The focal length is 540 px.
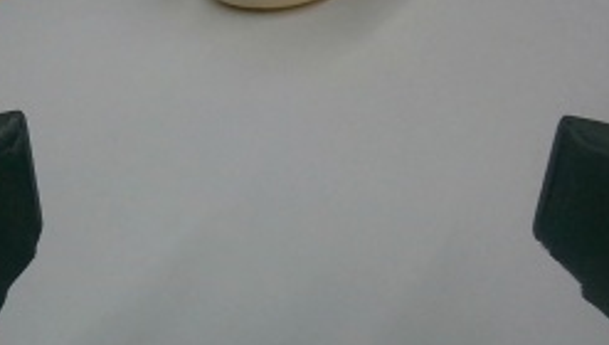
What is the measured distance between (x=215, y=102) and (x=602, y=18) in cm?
20.8

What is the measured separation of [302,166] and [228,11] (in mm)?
159

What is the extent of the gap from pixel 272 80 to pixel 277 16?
0.233 ft

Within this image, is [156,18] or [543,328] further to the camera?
[156,18]

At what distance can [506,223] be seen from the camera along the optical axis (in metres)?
0.194

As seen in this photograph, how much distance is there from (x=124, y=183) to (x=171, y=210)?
29 mm

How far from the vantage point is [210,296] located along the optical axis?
6.97 inches

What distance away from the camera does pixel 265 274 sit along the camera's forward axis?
0.598 feet

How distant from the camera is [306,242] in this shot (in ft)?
0.629

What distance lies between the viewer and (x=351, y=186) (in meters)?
0.212

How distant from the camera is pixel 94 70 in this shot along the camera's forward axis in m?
0.293

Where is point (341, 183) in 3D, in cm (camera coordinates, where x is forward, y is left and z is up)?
(21.3, -1.4, -0.4)

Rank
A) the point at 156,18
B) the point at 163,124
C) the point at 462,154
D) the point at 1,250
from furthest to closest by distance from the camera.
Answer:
the point at 156,18
the point at 163,124
the point at 462,154
the point at 1,250

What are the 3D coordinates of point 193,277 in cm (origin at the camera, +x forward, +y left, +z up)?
(18.3, 3.9, -3.6)

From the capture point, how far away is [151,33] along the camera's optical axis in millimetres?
322

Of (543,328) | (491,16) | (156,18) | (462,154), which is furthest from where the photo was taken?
(156,18)

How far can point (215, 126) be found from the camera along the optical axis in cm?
24.6

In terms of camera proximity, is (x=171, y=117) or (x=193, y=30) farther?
(x=193, y=30)

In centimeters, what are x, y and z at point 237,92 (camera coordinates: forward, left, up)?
(26.5, 3.4, 4.0)

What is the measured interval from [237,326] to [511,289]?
0.281 ft

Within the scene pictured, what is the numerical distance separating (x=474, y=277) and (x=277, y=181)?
3.20 inches

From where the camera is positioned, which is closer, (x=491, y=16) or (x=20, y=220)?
(x=20, y=220)

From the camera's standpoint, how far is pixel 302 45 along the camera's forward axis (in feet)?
0.973
